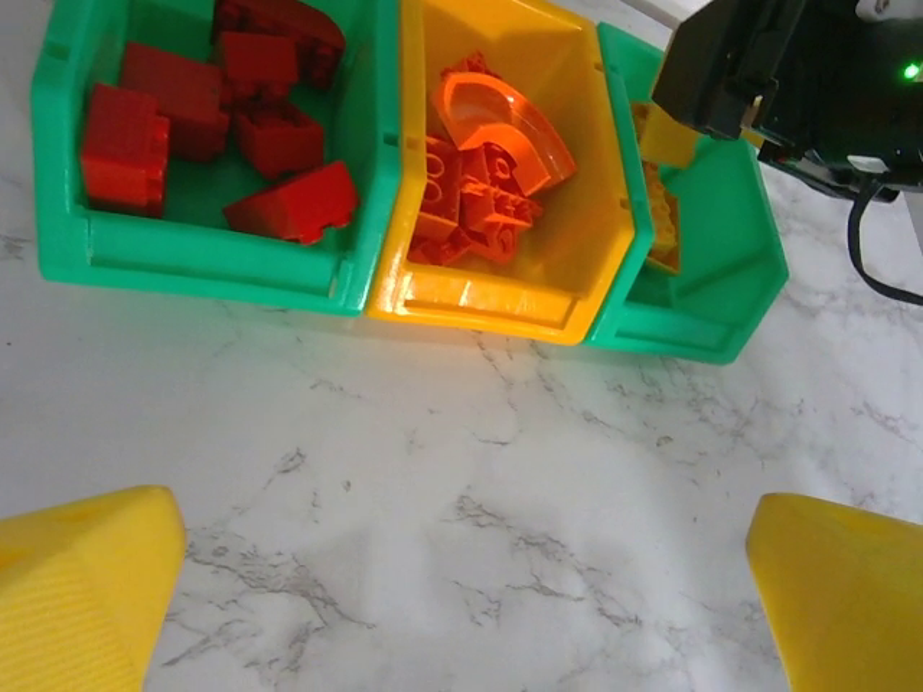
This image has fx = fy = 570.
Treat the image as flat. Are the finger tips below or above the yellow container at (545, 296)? Below.
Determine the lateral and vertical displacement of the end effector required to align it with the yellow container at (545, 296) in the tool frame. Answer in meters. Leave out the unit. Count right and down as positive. [0.038, 0.046]
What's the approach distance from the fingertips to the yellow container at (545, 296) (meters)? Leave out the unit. 0.189
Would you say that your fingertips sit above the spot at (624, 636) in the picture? Yes.
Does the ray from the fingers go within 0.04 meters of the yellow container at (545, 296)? No.
